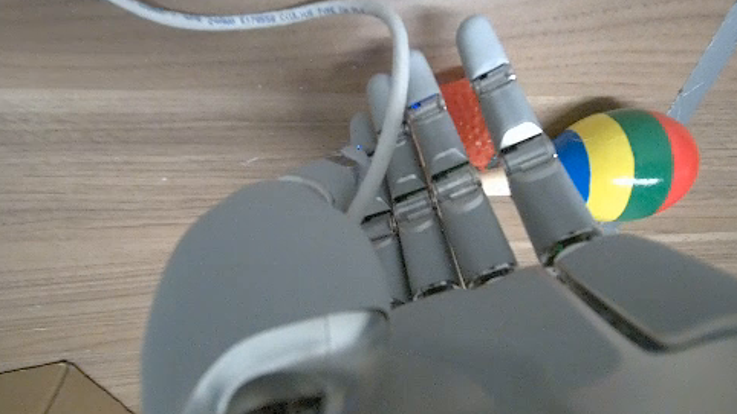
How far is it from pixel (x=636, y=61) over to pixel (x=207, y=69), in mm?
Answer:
That's roughly 229 millimeters.
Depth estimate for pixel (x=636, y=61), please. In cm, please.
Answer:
It's roughly 19.1 centimeters from the lens.
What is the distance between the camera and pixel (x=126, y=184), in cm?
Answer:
Roughly 19.1 centimeters from the viewpoint.
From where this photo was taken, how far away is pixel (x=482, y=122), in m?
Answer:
Pixel (x=482, y=122) sits about 0.158 meters away.
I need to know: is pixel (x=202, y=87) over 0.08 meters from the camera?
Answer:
yep
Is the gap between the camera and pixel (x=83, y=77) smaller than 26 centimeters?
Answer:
yep
